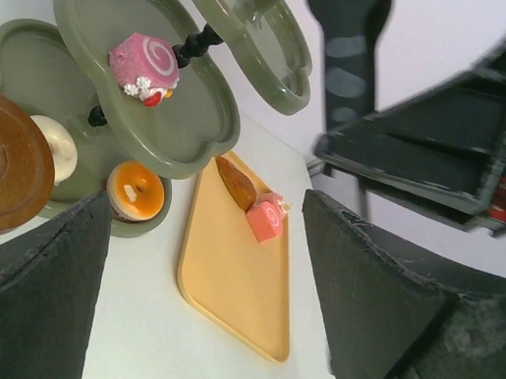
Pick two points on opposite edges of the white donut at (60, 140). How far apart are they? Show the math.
Real span: about 6.1 cm
Opposite edges: (49, 118), (69, 177)
Span in the image = sqrt((69 - 49)^2 + (177 - 118)^2) = 62 px
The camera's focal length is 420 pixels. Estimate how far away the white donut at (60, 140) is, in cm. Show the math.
Depth = focal length * real span / span in the image = 420 * 6.1 / 62 = 41.3 cm
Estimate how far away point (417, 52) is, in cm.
79.7
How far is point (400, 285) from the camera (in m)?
0.075
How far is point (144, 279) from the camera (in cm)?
46.3
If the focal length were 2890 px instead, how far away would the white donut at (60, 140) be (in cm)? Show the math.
Depth = focal length * real span / span in the image = 2890 * 6.1 / 62 = 284.3 cm
